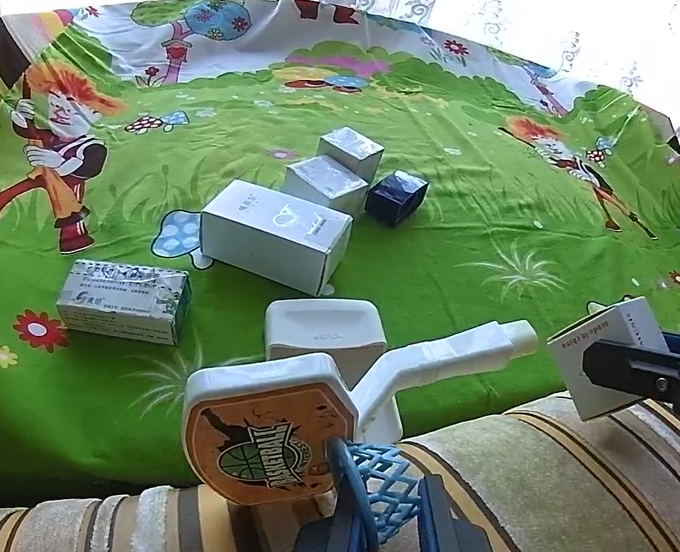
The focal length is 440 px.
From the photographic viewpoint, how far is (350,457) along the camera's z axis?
0.102 m

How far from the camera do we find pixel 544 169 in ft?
1.603

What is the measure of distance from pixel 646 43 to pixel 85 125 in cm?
109.1

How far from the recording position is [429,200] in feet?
1.234

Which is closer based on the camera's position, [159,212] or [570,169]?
[159,212]

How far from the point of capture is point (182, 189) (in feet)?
1.060

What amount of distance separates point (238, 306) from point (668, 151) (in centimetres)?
61.9

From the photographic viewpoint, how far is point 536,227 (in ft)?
1.268

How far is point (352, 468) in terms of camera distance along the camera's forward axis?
0.097 metres

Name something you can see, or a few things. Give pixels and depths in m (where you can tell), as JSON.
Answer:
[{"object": "toy basketball hoop", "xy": [272, 431]}, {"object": "striped cushion", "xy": [539, 470], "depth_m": 0.150}]

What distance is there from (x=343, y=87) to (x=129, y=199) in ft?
1.065

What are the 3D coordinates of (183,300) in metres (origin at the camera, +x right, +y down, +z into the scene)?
(-0.086, 0.011, 0.232)

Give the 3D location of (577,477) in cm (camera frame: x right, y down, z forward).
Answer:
(9.5, 7.8, 14.4)

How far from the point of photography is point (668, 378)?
11.9cm

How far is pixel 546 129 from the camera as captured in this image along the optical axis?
605mm

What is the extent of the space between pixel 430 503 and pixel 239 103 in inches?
17.76

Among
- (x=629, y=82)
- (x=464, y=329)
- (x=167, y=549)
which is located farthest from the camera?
(x=629, y=82)

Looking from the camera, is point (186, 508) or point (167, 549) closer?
point (167, 549)
